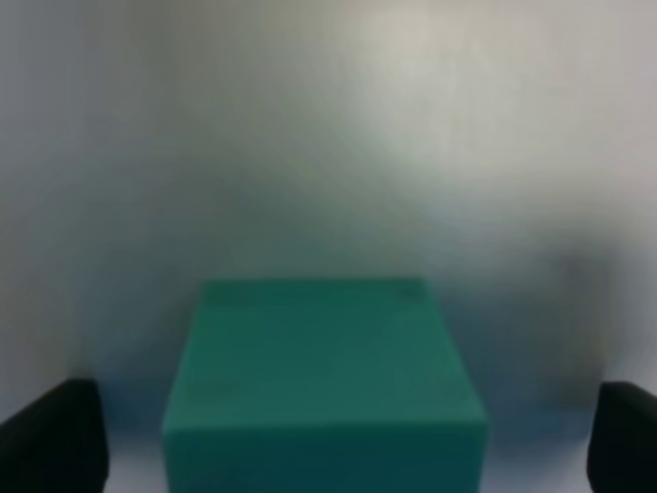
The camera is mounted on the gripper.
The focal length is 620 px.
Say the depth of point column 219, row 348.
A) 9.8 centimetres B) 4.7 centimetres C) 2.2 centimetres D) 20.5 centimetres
A) 9.8 centimetres
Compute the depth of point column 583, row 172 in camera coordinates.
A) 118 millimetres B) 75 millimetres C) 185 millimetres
A) 118 millimetres
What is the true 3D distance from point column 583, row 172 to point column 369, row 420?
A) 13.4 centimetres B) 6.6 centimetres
B) 6.6 centimetres
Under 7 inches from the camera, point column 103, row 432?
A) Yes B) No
A) Yes
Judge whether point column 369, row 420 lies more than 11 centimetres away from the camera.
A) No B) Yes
A) No
